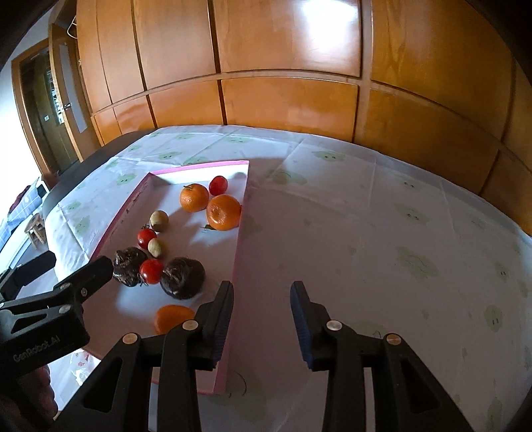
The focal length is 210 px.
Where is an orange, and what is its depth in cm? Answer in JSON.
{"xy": [224, 210], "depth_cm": 21.8}
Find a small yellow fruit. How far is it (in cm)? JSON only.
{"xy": [159, 218], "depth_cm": 23.5}
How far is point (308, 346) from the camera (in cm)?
7.0
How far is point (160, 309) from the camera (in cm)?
14.7
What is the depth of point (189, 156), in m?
0.398
